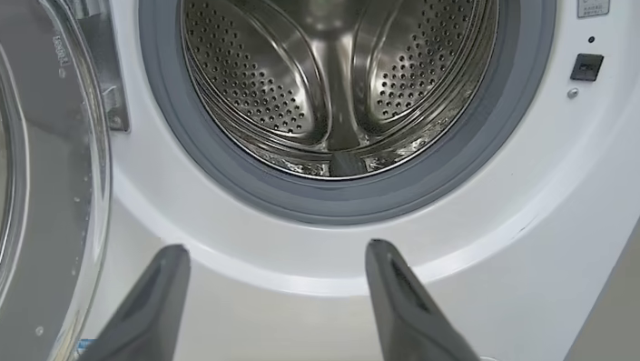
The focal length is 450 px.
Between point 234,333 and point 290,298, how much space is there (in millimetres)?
79

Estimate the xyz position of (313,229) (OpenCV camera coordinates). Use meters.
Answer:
(-0.007, 0.049, 0.437)

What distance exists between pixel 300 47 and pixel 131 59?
0.344 meters

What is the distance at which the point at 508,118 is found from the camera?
38.6 cm

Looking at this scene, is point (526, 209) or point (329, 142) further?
point (329, 142)

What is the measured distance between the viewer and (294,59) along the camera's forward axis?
65.6cm

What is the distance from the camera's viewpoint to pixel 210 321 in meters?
0.467

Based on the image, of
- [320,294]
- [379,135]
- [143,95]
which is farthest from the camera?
[379,135]

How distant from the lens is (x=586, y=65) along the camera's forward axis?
0.365 meters

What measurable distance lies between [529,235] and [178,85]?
1.116 feet

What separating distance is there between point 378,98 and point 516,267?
1.083 feet

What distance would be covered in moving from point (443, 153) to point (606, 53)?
146mm

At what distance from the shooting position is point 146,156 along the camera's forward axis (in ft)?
1.259

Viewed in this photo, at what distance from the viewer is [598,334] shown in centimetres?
73.0

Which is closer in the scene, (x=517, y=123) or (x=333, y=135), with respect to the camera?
(x=517, y=123)

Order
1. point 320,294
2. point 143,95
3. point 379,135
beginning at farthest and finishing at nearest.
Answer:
1. point 379,135
2. point 320,294
3. point 143,95

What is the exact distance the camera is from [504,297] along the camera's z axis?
466mm

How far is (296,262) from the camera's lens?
1.491ft

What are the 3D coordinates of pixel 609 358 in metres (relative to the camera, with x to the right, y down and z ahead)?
(0.430, 0.266, 0.686)

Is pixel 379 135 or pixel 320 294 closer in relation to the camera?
pixel 320 294

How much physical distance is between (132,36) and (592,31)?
35.2 centimetres

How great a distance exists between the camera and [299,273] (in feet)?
1.507

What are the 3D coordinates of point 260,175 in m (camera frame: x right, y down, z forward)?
(-0.055, -0.004, 0.404)
